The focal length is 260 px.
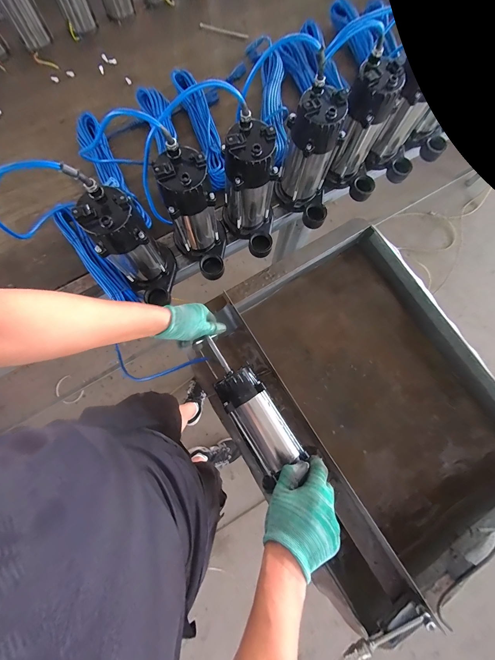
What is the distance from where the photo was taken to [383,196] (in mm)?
1644

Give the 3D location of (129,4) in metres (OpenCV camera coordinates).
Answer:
(-0.381, -1.045, 0.831)

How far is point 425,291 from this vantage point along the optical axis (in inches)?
26.33

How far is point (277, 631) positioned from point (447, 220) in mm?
2174

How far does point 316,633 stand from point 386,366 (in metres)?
1.31

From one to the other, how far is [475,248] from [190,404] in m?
2.03

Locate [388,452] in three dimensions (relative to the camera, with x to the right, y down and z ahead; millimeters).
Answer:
(350, 304, 647)

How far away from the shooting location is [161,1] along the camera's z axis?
81.6cm

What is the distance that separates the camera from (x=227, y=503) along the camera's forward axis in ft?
4.14

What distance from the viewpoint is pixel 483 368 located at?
628mm

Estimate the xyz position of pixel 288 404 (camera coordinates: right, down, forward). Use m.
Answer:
(0.095, 0.171, 0.603)

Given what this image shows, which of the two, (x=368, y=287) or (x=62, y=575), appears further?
(x=368, y=287)

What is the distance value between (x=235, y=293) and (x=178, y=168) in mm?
281

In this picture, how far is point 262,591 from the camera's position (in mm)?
315

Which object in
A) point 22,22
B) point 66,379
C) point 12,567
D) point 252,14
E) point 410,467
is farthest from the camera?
point 66,379

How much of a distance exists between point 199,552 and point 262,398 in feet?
0.83

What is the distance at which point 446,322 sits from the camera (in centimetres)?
66.2

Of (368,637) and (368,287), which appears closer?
(368,637)

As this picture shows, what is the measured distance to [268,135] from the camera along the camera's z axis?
1.461 ft

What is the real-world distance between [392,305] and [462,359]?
21.5 centimetres

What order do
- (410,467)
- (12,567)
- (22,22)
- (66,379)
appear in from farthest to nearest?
(66,379), (22,22), (410,467), (12,567)

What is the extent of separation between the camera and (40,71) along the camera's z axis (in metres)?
0.78

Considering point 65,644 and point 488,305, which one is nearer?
point 65,644
